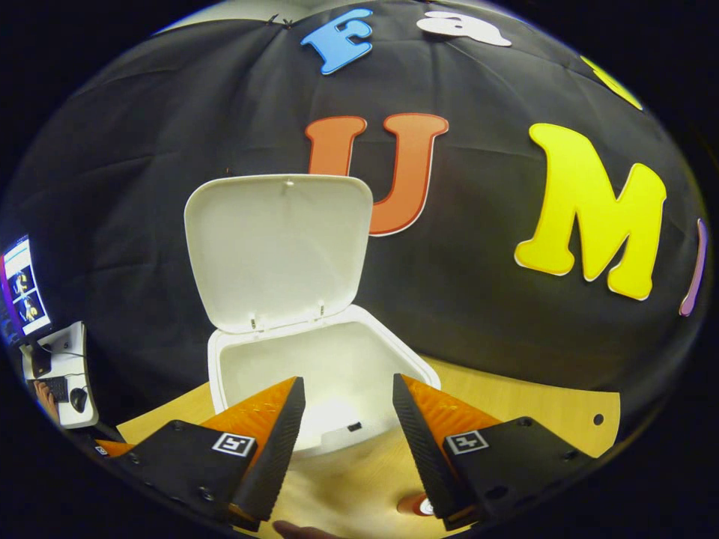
### For this photo, is point (375, 326) or point (269, 147) closer to the camera?
A. point (375, 326)
B. point (269, 147)
A

### How far back from the lens is point (180, 141)?
A. 40.0 centimetres
B. 74.5 centimetres
A

### Could you tell me how far apart point (269, 147) and point (375, 326) really are?
A. 127.5 centimetres
B. 60.7 centimetres
B

### Which has the lower depth value, point (243, 140) or point (396, 202)?
A. point (243, 140)
B. point (396, 202)
B

### Give me the depth of point (370, 121).
A. 73.1 centimetres
B. 126.6 centimetres
C. 42.2 centimetres
C

